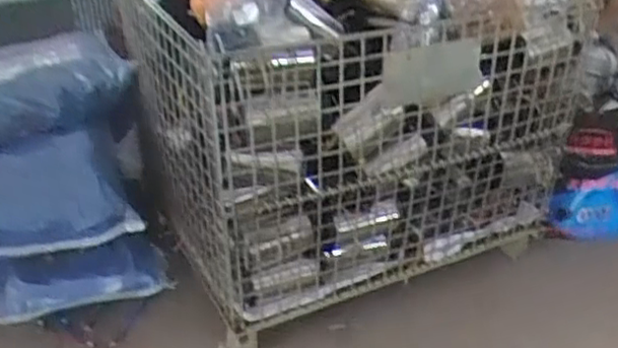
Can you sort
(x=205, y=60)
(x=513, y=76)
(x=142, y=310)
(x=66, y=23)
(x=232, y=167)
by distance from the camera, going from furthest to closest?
(x=66, y=23)
(x=142, y=310)
(x=513, y=76)
(x=232, y=167)
(x=205, y=60)

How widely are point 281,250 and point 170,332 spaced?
1.306 ft

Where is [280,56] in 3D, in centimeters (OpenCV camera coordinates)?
(-5.0, -21.4, 127.4)

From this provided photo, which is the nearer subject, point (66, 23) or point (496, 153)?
point (496, 153)

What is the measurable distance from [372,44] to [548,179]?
708 mm

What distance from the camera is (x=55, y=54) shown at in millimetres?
1677

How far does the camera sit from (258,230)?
4.793ft

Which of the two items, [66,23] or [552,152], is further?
[66,23]

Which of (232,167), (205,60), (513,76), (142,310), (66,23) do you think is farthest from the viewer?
(66,23)

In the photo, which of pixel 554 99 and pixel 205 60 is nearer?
pixel 205 60

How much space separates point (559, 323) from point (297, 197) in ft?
3.31

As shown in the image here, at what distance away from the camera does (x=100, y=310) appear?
1.70m

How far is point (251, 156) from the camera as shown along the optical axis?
4.530 feet

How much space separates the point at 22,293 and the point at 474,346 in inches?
46.86

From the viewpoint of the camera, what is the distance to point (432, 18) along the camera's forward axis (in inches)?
55.90

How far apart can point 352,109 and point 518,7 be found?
0.46 metres

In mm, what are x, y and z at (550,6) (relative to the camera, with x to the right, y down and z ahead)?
(551, -381, 1545)

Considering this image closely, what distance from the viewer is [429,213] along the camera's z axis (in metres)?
1.66

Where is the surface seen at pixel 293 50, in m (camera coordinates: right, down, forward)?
(-0.026, -0.229, 1.294)

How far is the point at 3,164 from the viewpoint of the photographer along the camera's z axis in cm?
155.0

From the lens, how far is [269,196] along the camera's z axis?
1431 millimetres

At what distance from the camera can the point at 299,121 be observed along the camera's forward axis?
137.2cm

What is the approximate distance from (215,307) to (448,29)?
0.86 m
